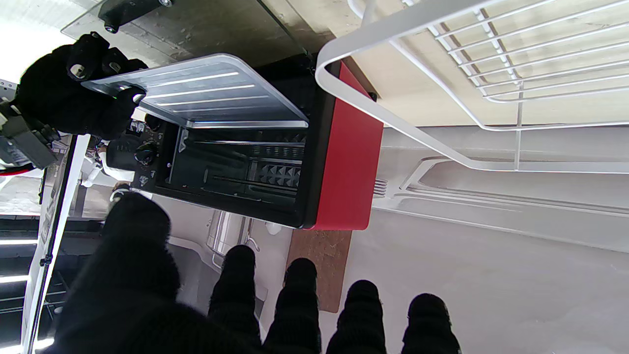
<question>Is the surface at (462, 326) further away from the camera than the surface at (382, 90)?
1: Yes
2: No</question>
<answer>1</answer>
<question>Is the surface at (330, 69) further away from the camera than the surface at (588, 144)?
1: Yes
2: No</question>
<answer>2</answer>
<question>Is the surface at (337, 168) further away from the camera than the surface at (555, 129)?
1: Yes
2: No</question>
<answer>2</answer>
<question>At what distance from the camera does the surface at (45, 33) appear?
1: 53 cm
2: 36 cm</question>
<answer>2</answer>
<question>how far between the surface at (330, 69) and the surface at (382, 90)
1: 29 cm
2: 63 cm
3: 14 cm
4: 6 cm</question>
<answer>3</answer>
